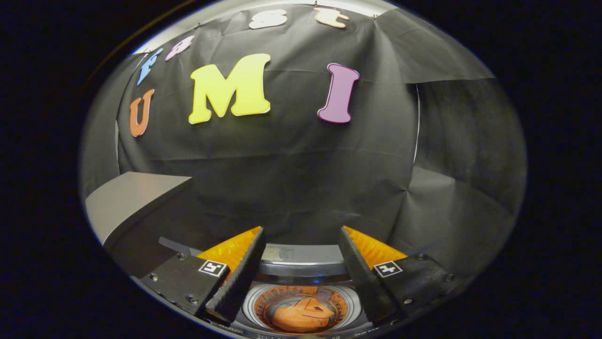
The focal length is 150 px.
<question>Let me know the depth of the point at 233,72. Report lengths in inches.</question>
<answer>16.4 in.</answer>
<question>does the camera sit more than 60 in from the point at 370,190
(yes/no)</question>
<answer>No.</answer>
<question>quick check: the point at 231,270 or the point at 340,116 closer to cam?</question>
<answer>The point at 231,270.</answer>
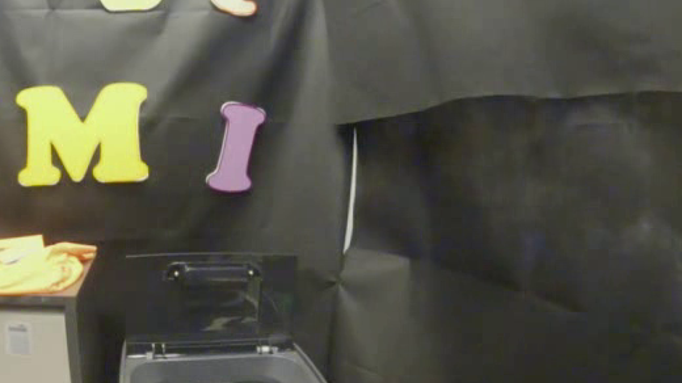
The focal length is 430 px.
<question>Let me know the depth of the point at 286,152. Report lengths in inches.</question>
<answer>52.3 in.</answer>
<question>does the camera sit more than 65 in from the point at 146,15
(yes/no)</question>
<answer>No.</answer>
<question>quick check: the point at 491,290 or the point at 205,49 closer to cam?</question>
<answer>The point at 491,290.</answer>
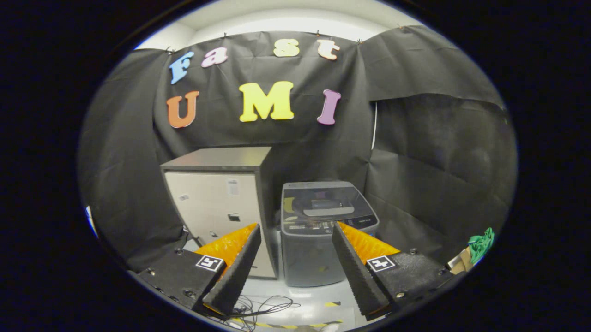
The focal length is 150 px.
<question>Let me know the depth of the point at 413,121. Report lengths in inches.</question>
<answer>25.9 in.</answer>
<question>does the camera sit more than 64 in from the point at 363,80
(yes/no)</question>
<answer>No.</answer>
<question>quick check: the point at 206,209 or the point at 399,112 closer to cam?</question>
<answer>The point at 206,209.</answer>
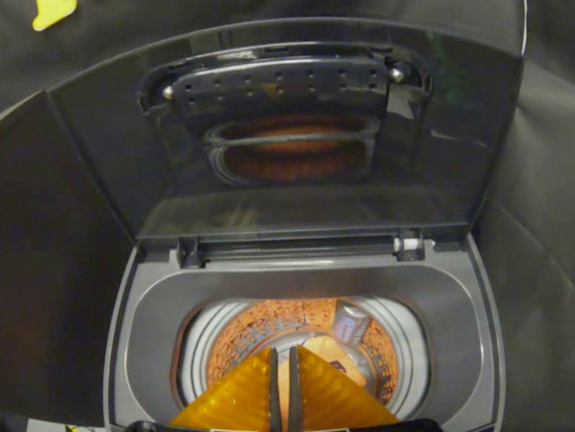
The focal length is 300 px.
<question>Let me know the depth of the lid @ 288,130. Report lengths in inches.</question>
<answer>7.8 in.</answer>
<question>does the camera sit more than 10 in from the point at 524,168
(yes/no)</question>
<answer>Yes.</answer>
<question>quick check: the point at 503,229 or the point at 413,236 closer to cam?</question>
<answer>The point at 413,236.</answer>
